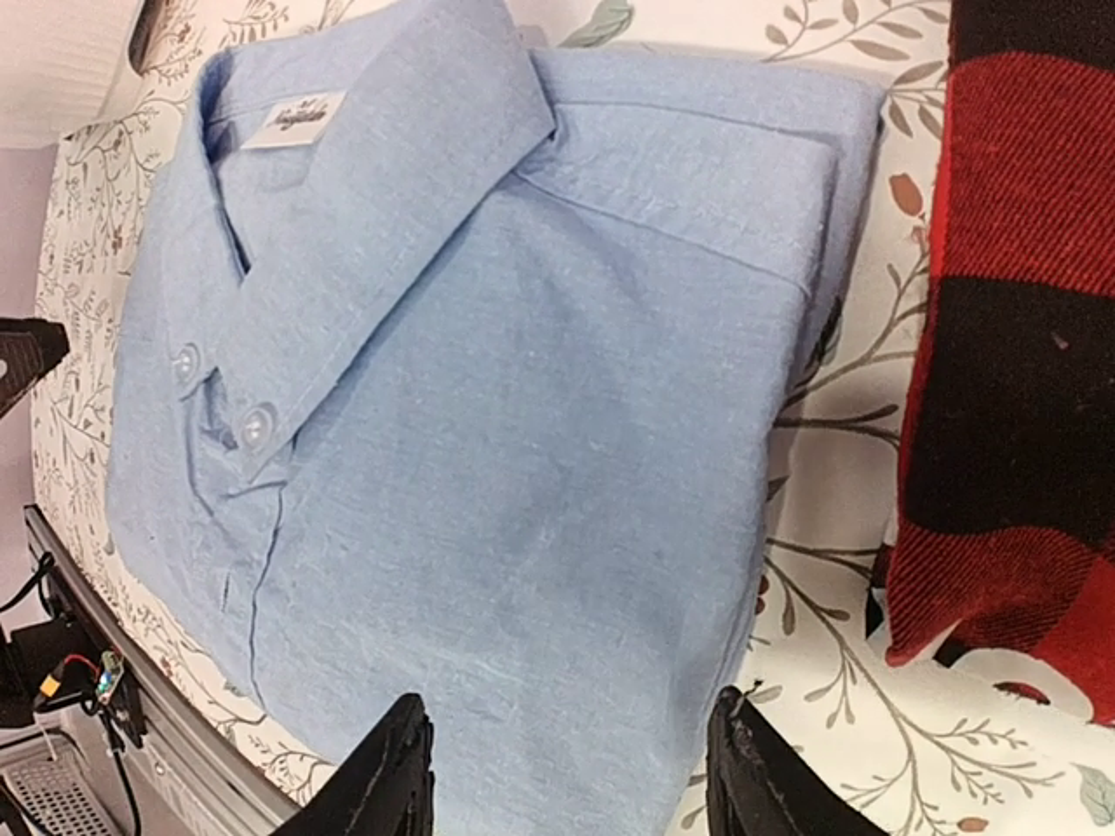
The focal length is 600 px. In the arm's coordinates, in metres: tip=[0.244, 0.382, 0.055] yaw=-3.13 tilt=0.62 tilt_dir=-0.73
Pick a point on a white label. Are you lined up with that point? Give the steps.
White label: at (297, 121)
Where the gripper would land if lowered vertically: (619, 667)
Gap right in the picture ≈ -0.085 m
Gap up in the picture ≈ 0.134 m
Picture right, in the arm's axes = (cos(yaw), sin(yaw)) = (cos(-3.13), sin(-3.13)) = (-1.000, -0.012)
Picture up, in the arm's axes = (-sin(yaw), cos(yaw)) = (0.012, -1.000)
Move = gap right × picture right + gap up × picture up = -0.085 × (-1.000, -0.012) + 0.134 × (0.012, -1.000) = (0.087, -0.133) m
New position = tip + move = (0.244, 0.382) + (0.087, -0.133) = (0.331, 0.249) m
Distance to move = √(0.087² + (-0.133)²) = 0.159 m
Lined up (within 0.02 m)? 0.159 ≥ 0.02, so no
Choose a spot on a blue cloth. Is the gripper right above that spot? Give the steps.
Blue cloth: at (459, 352)
Where the gripper would land if lowered vertically: (619, 667)
Gap right in the picture ≈ -0.033 m
Gap up in the picture ≈ 0.065 m
Picture right, in the arm's axes = (cos(yaw), sin(yaw)) = (cos(-3.13), sin(-3.13)) = (-1.000, -0.012)
Picture up, in the arm's axes = (-sin(yaw), cos(yaw)) = (0.012, -1.000)
Move = gap right × picture right + gap up × picture up = -0.033 × (-1.000, -0.012) + 0.065 × (0.012, -1.000) = (0.034, -0.065) m
New position = tip + move = (0.244, 0.382) + (0.034, -0.065) = (0.278, 0.317) m
Distance to move = √(0.034² + (-0.065)²) = 0.073 m
Lined up (within 0.02 m)? 0.073 ≥ 0.02, so no
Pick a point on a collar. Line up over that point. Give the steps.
Collar: at (443, 108)
Where the gripper would land if lowered vertically: (619, 667)
Gap right in the picture ≈ -0.031 m
Gap up in the picture ≈ 0.117 m
Picture right, in the arm's axes = (cos(yaw), sin(yaw)) = (cos(-3.13), sin(-3.13)) = (-1.000, -0.012)
Picture up, in the arm's axes = (-sin(yaw), cos(yaw)) = (0.012, -1.000)
Move = gap right × picture right + gap up × picture up = -0.031 × (-1.000, -0.012) + 0.117 × (0.012, -1.000) = (0.032, -0.117) m
New position = tip + move = (0.244, 0.382) + (0.032, -0.117) = (0.276, 0.265) m
Distance to move = √(0.032² + (-0.117)²) = 0.121 m
Already lined up (within 0.02 m)? 0.121 ≥ 0.02, so no
